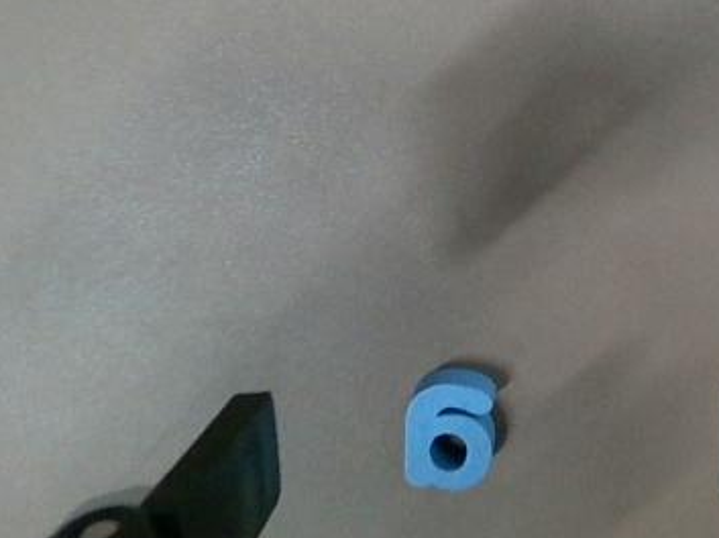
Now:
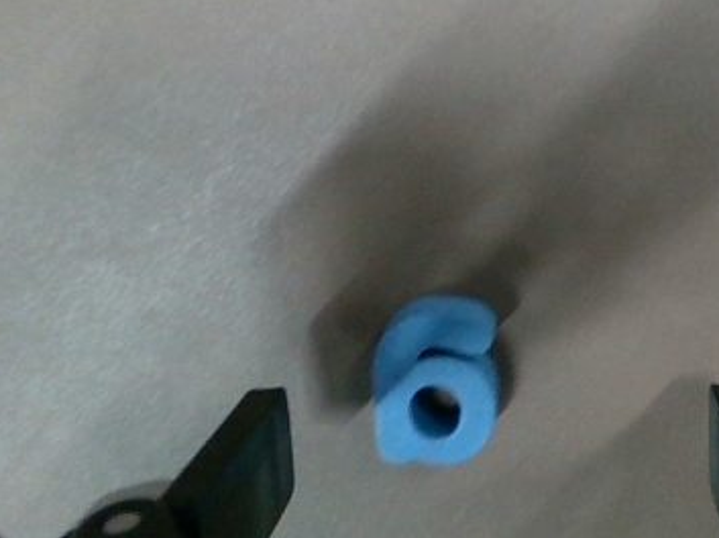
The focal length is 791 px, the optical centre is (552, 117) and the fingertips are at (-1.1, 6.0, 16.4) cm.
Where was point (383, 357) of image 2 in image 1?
[413, 411]
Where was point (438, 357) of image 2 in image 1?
[453, 414]
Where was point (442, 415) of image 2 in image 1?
[454, 454]
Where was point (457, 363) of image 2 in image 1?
[466, 419]
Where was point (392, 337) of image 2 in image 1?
[419, 398]
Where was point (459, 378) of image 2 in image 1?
[467, 430]
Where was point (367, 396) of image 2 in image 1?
[399, 437]
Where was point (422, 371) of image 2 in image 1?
[441, 423]
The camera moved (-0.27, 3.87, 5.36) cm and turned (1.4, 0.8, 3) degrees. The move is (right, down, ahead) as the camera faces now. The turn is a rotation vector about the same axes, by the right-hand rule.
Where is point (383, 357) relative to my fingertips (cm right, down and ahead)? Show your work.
In image 1: (413, 411)
Lens distortion: small
With the camera's turn undone = (413, 411) rotated by (-1.4, -0.8, -3) degrees = (416, 441)
Disparity in y = 441 - 357 = 84 px
Pixels from centre = 441 - 117 = 324 px
Depth = (focal length * move down - pixels from centre * move ahead) / disparity = (791 * 3.87 - 324 * 5.36) / 84 = (3061.17 - 1736.64) / 84 = 1324.53 / 84 = 15.8 cm
Right of the camera = (x - centre x) * depth / focal length = (383 - 552) * 15.8 / 791 = -3.4 cm
Down from the camera = (y - centre y) * depth / focal length = (357 - 117) * 15.8 / 791 = 4.8 cm
Offset = (right, down, depth) - fingertips = (-3.4, 4.8, 15.8) - (-1.1, 6.0, 16.4) = (-2.3, -1.2, -0.6) cm
If I closed now, would that point be between the fingertips? maybe
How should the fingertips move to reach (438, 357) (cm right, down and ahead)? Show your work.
In image 1: (453, 414)
Lens distortion: small
With the camera's turn undone = (453, 414) rotated by (-1.4, -0.8, -3) degrees = (457, 442)
Disparity in y = 442 - 357 = 85 px
Pixels from centre = 442 - 117 = 325 px
Depth = (focal length * move down - pixels from centre * move ahead) / disparity = (791 * 3.87 - 325 * 5.36) / 85 = (3061.17 - 1742) / 85 = 1319.17 / 85 = 15.5 cm
Right of the camera = (x - centre x) * depth / focal length = (438 - 552) * 15.5 / 791 = -2.2 cm
Down from the camera = (y - centre y) * depth / focal length = (357 - 117) * 15.5 / 791 = 4.7 cm
Offset = (right, down, depth) - fingertips = (-2.2, 4.7, 15.5) - (-1.1, 6.0, 16.4) = (-1.1, -1.3, -0.9) cm
If I closed now, would that point be between the fingertips? maybe
